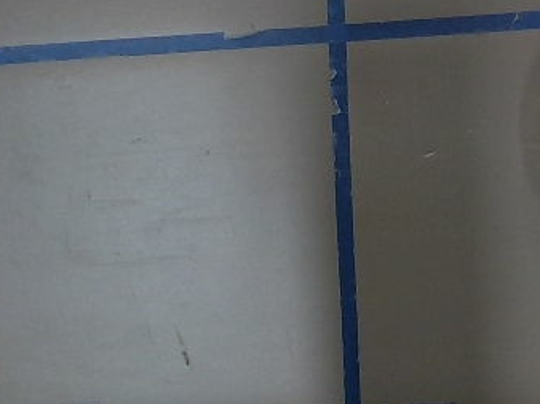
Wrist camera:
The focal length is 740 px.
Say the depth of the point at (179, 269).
17.9 in.
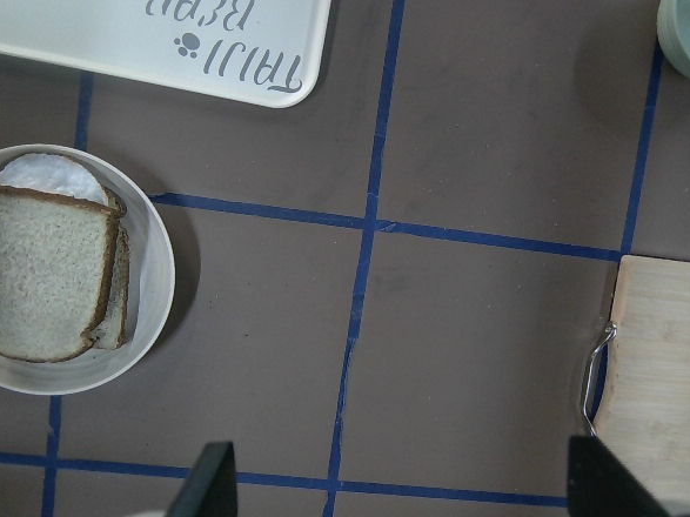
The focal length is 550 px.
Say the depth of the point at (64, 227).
16.3 in.
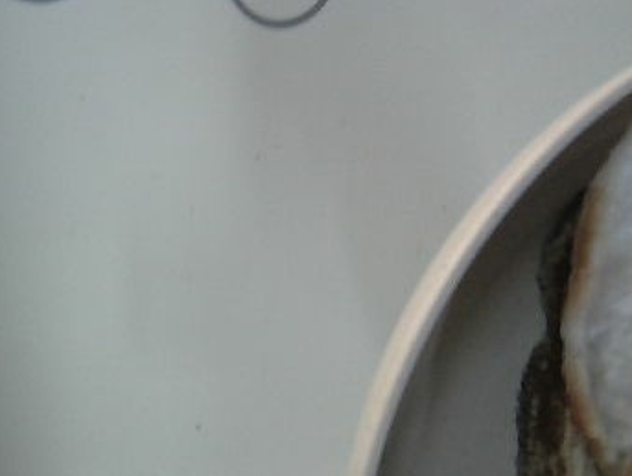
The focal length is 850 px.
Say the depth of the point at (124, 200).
9.5 in.
